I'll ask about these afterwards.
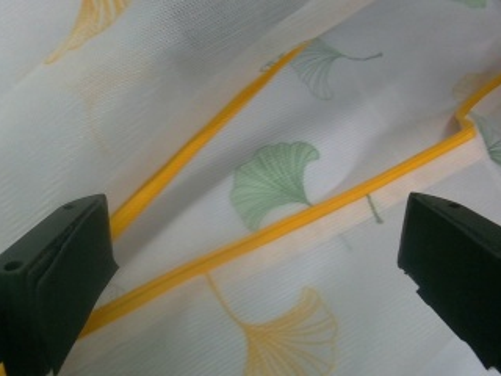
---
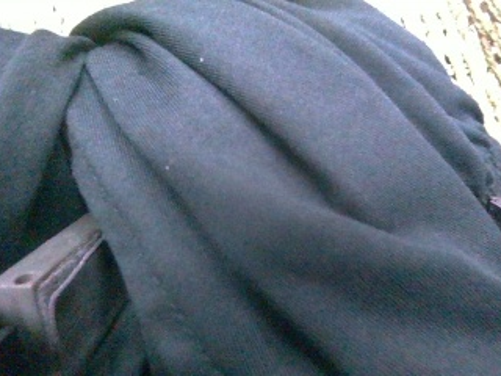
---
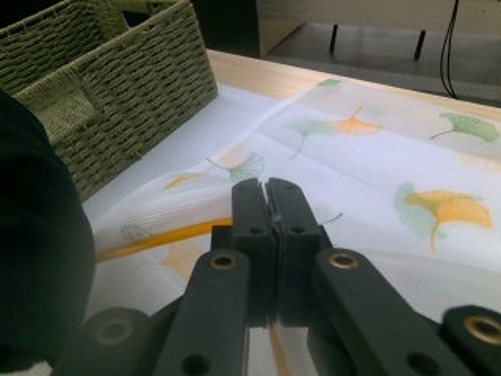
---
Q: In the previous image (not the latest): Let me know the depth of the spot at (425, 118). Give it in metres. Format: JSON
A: {"estimate_m": 0.077}
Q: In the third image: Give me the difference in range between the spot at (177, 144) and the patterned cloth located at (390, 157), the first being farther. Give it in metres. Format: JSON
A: {"estimate_m": 0.076}
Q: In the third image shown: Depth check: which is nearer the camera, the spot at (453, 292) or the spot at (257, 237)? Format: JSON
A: {"estimate": "spot at (257, 237)"}
